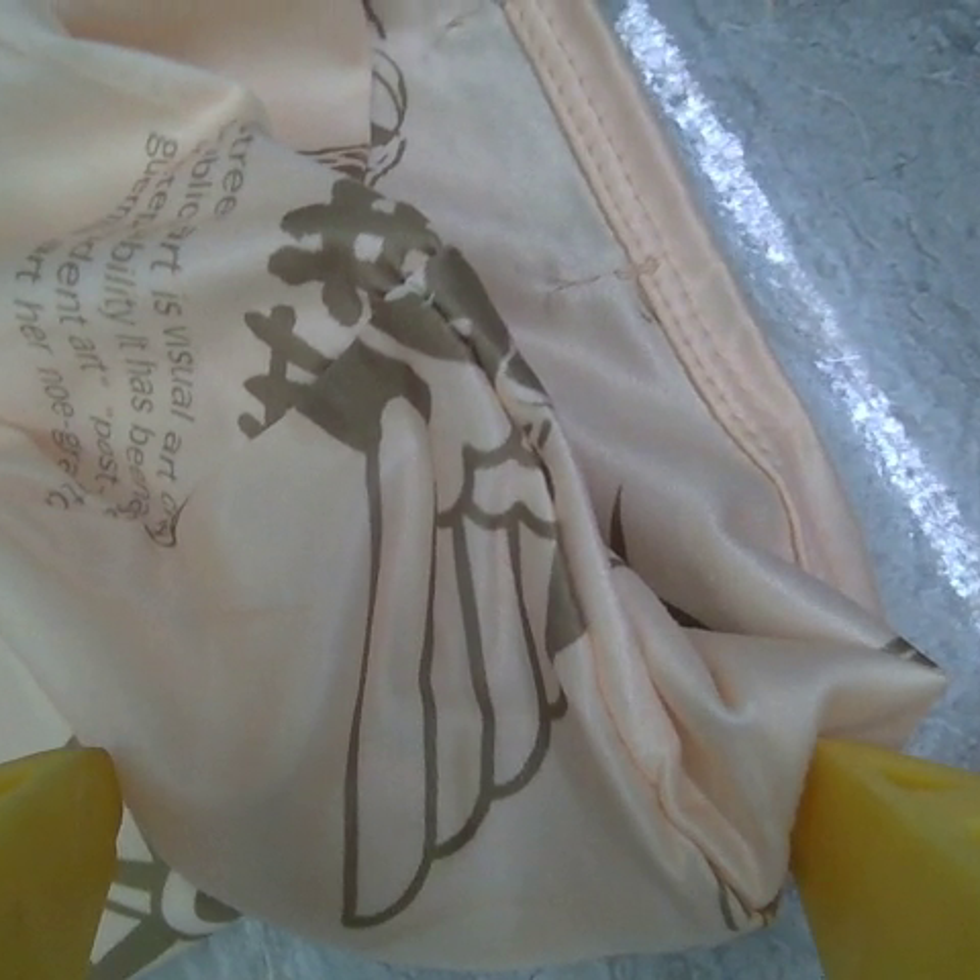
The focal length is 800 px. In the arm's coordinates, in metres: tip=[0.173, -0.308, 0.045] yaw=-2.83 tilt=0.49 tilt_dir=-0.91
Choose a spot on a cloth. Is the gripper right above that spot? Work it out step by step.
Cloth: at (182, 468)
Where the gripper would land: (445, 792)
Error right in the image ~ -0.038 m
Error up in the image ~ 0.039 m
Image right, in the arm's axes = (cos(yaw), sin(yaw)) = (cos(-2.83), sin(-2.83)) = (-0.952, -0.307)
Image up, in the arm's axes = (-sin(yaw), cos(yaw)) = (0.307, -0.952)
Move = error right * image right + error up * image up = -0.038 * (-0.952, -0.307) + 0.039 * (0.307, -0.952) = (0.048, -0.025) m
Target = tip + move = (0.173, -0.308) + (0.048, -0.025) = (0.221, -0.333) m
Distance to move = sqrt(0.048**2 + (-0.025)**2) = 0.054 m
Lined up (within 0.02 m)? 0.054 >= 0.02, so no
